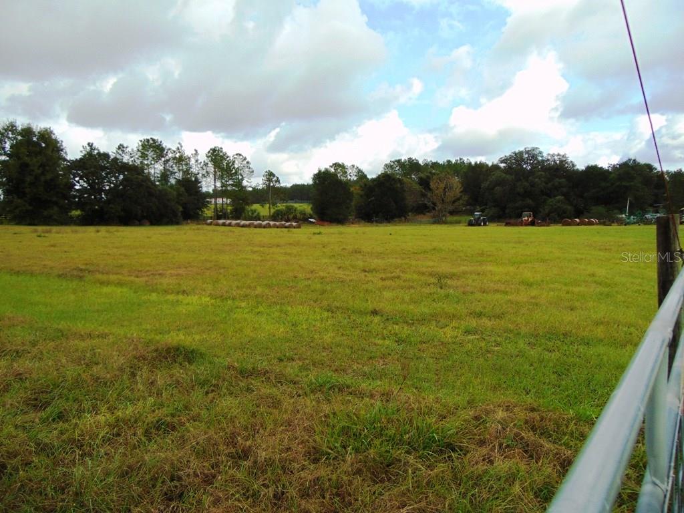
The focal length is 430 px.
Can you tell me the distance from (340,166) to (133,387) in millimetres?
77385

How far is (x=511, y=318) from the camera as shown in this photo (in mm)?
6359

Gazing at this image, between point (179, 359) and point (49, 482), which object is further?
point (179, 359)

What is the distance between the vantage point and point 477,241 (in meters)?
22.2

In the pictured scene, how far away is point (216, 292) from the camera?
8.21 meters

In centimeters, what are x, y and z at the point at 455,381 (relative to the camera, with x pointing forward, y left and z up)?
(404, -106, -118)

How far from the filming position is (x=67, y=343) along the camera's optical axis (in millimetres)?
4992

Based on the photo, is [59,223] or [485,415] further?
[59,223]

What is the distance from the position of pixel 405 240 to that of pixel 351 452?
2071cm

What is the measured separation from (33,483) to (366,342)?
3450 mm

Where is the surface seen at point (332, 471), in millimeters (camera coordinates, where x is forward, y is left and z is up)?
(2682, 60, -1340)

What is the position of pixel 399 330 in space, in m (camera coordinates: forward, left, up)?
(5.75, -0.76, -1.00)

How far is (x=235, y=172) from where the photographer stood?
6425 cm

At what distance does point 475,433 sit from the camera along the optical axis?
3041mm

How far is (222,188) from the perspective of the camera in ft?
213

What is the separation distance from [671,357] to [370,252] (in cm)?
1285

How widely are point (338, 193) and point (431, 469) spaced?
56361 mm

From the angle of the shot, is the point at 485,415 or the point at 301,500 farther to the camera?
the point at 485,415

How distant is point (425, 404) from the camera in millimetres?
3402

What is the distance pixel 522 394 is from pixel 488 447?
1084 millimetres

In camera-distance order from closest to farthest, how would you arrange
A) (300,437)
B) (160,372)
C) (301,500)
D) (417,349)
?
(301,500)
(300,437)
(160,372)
(417,349)

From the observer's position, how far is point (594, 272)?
1077 centimetres

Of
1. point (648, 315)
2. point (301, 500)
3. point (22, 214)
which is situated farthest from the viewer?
point (22, 214)
